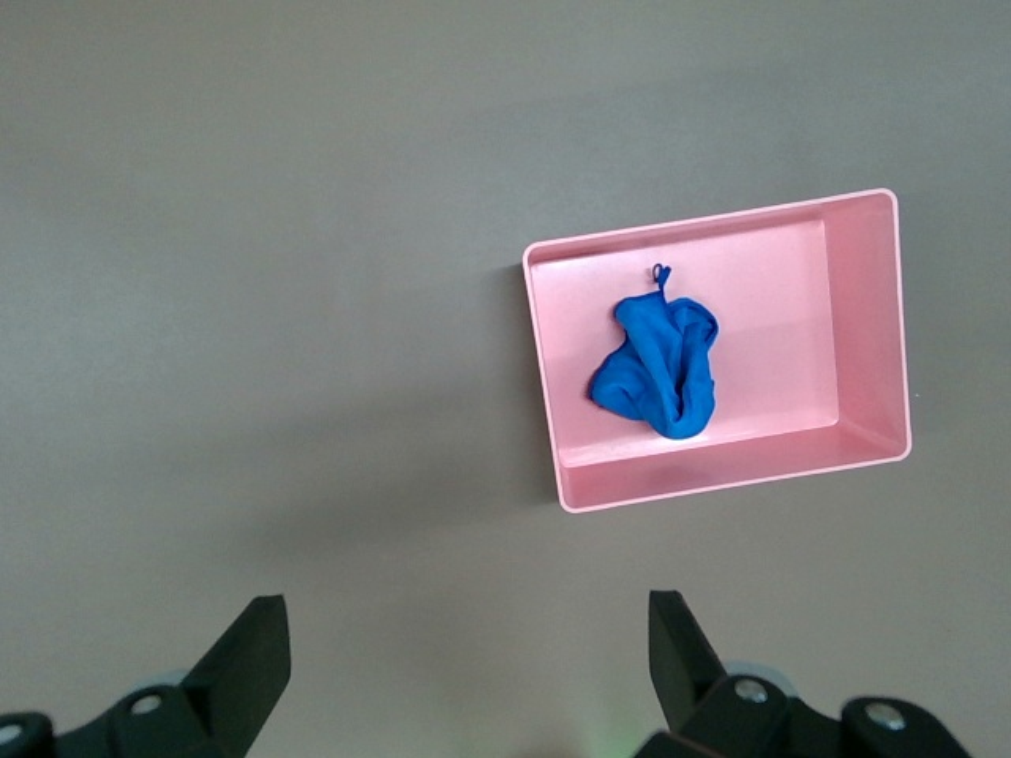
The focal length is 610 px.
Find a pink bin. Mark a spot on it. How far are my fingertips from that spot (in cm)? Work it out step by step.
Where the fingertips would meet: at (469, 604), depth ≈ 16.4 cm
Pink bin: at (798, 280), depth ≈ 61.4 cm
Forward = object depth - fingertip depth = 61.4 - 16.4 = 45.0 cm
Right of the fingertips ≈ 30.3 cm
Down from the fingertips ≈ -16.2 cm
Total distance = sqrt(forward^2 + right^2 + down^2) = sqrt(45.0^2 + 30.3^2 + (-16.2)^2) = 56.6 cm
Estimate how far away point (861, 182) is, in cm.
60.0
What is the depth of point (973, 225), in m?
0.607
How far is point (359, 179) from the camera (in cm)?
59.5
